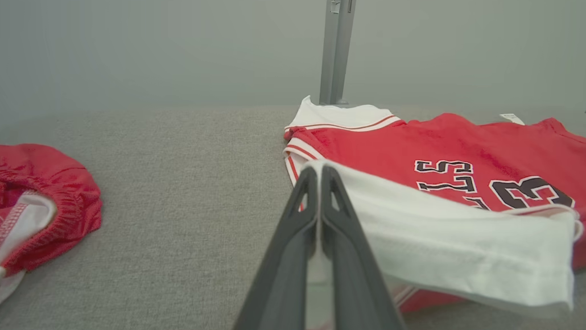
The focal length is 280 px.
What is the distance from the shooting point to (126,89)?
0.680 meters

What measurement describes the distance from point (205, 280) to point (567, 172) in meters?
0.385

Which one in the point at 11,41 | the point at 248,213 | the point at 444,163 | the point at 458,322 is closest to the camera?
the point at 458,322

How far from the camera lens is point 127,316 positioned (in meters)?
0.174

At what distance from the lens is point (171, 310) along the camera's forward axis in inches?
6.98

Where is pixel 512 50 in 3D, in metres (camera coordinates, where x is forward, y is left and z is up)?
(0.743, -0.638, 0.333)

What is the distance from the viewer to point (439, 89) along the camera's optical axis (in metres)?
0.791

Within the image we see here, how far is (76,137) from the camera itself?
0.343 meters

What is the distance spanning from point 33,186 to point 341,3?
64.9 cm

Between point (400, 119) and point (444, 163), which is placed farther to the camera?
point (400, 119)

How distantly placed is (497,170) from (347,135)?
0.170 metres

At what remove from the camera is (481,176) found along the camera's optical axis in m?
0.278

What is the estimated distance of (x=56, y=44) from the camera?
0.605m

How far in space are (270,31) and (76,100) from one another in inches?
19.63

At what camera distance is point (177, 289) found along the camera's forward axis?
188 mm

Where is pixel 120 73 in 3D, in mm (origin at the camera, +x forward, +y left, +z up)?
(657, 402, 215)

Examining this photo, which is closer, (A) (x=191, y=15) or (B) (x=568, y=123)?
(B) (x=568, y=123)

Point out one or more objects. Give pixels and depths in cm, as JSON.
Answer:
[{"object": "shorts", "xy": [8, 215], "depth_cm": 17.9}, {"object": "garment", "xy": [458, 157], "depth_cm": 30.5}]
